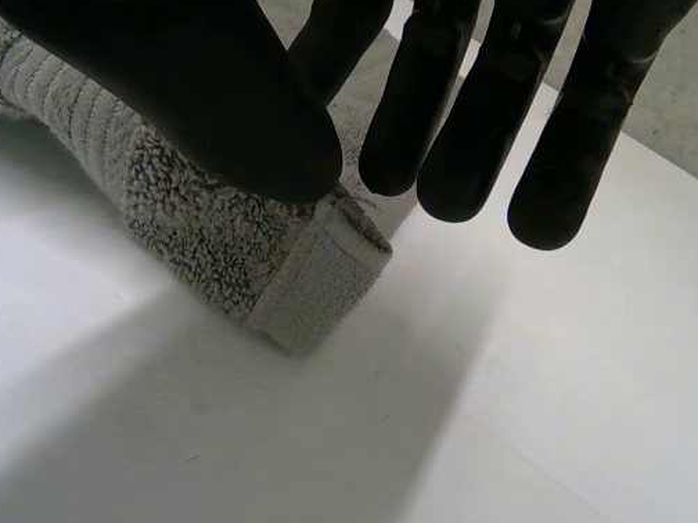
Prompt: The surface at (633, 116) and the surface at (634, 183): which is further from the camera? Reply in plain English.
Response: The surface at (633, 116) is farther.

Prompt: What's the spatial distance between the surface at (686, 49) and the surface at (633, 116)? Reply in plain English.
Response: Around 8.5 centimetres, point to point.

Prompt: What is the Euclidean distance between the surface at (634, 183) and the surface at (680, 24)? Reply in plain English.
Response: About 19.1 centimetres, straight-line.

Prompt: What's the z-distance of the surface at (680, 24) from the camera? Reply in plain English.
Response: It's 53.9 centimetres away.

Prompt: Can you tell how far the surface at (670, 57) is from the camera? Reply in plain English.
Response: It's about 55.5 centimetres away.

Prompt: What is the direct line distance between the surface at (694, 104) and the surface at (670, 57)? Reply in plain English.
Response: Straight line: 5.8 centimetres.

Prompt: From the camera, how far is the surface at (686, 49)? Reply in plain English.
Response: It's 54.6 centimetres away.

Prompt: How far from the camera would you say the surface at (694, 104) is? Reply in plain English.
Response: Approximately 56.5 centimetres.

